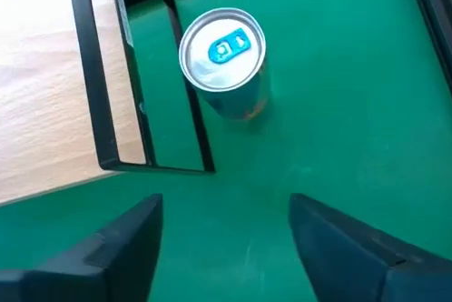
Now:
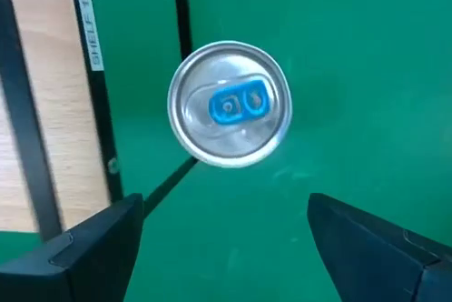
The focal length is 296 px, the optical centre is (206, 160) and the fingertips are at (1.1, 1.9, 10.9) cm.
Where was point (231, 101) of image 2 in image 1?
[223, 46]
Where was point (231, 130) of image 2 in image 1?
[224, 66]
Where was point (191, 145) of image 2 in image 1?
[197, 84]
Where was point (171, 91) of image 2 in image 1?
[181, 49]
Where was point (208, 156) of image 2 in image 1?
[210, 89]
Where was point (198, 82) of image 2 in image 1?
[198, 41]
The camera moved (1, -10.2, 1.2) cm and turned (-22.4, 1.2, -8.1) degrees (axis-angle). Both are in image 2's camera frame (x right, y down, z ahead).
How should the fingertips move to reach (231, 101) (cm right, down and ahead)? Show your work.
Match in image 1: (223, 46)
Lens distortion: small
Corrected for the turn = (223, 46) rotated by (22.4, -1.2, 8.1) degrees = (251, -115)
Parallax in y = -115 - 101 = -216 px
Pixels from centre = -115 - 160 = -275 px
Depth = (focal length * move down - pixels from centre * move ahead) / parallax = (296 * (-10.2) - (-275) * 1.2) / (-216) = (-3019.2 - (-330)) / (-216) = -2689.2 / (-216) = 12.4 cm
Right of the camera = (x - centre x) * depth / focal length = (231 - 206) * 12.4 / 296 = 1.0 cm
Down from the camera = (y - centre y) * depth / focal length = (101 - 160) * 12.4 / 296 = -2.5 cm
Offset = (right, down, depth) - fingertips = (1.0, -2.5, 12.4) - (1.1, 1.9, 10.9) = (-0.1, -4.4, 1.5) cm
Between the fingers? no
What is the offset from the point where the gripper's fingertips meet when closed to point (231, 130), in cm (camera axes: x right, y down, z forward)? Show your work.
Match in image 1: (224, 66)
Lens distortion: small
Corrected for the turn = (224, 66) rotated by (22.4, -1.2, 8.1) degrees = (247, -83)
Parallax in y = -83 - 130 = -213 px
Pixels from centre = -83 - 160 = -243 px
Depth = (focal length * move down - pixels from centre * move ahead) / parallax = (296 * (-10.2) - (-243) * 1.2) / (-213) = (-3019.2 - (-291.6)) / (-213) = -2727.6 / (-213) = 12.8 cm
Right of the camera = (x - centre x) * depth / focal length = (231 - 206) * 12.8 / 296 = 1.1 cm
Down from the camera = (y - centre y) * depth / focal length = (130 - 160) * 12.8 / 296 = -1.3 cm
Offset = (right, down, depth) - fingertips = (1.1, -1.3, 12.8) - (1.1, 1.9, 10.9) = (0.0, -3.2, 1.9) cm
Between the fingers? no
